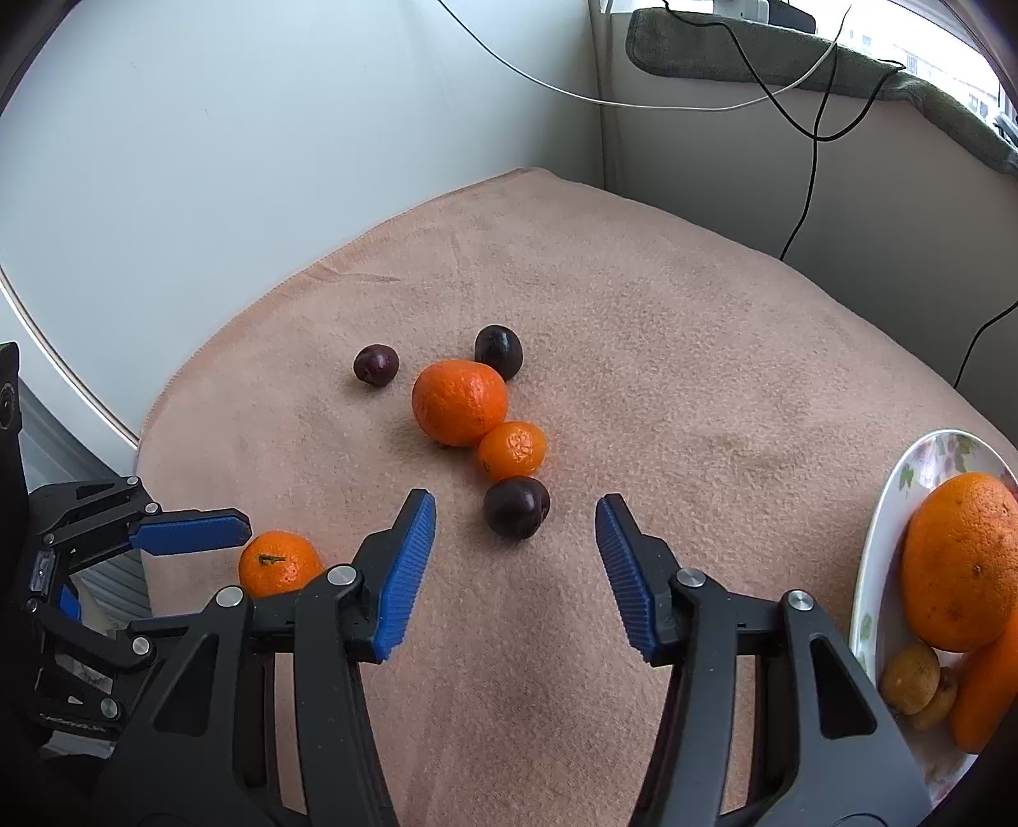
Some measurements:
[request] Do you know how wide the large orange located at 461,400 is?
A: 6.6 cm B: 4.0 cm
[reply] B
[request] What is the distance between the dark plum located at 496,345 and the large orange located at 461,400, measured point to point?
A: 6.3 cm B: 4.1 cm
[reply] B
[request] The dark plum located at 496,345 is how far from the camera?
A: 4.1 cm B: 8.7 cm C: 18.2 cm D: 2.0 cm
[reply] C
